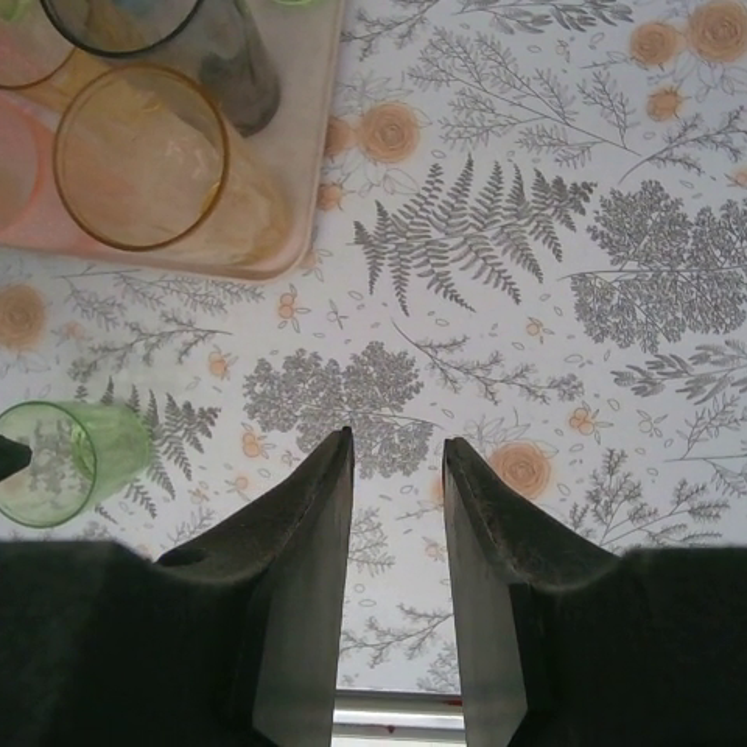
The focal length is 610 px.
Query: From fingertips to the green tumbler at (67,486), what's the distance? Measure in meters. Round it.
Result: 0.34 m
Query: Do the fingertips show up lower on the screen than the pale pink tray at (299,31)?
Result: yes
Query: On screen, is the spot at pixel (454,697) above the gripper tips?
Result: no
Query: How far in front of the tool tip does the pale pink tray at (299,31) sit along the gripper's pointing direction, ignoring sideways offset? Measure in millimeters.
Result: 348 mm
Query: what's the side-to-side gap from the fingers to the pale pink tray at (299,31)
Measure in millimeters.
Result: left by 69 mm
